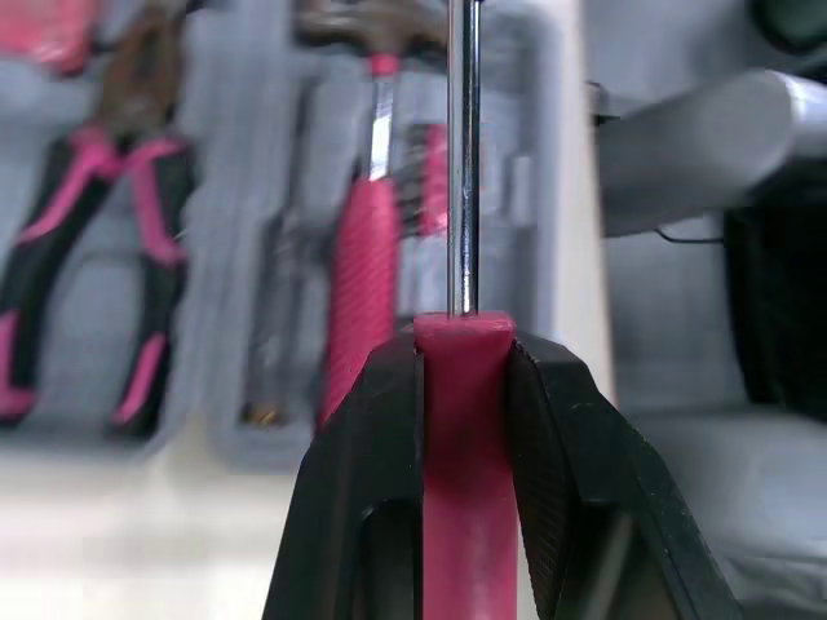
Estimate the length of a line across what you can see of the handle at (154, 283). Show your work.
True span: about 10.3 cm
Edges: (146, 436), (162, 138)
Apparent span = sqrt((162 - 146)^2 + (436 - 138)^2) = 298 px
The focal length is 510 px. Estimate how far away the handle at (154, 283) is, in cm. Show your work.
Depth = focal length * true span / apparent span = 510 * 10.3 / 298 = 17.6 cm
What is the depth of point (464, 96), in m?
0.09
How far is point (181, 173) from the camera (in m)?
0.18
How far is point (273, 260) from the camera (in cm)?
18.3
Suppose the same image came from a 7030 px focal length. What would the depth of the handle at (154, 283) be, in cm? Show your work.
Depth = focal length * true span / apparent span = 7030 * 10.3 / 298 = 243.0 cm
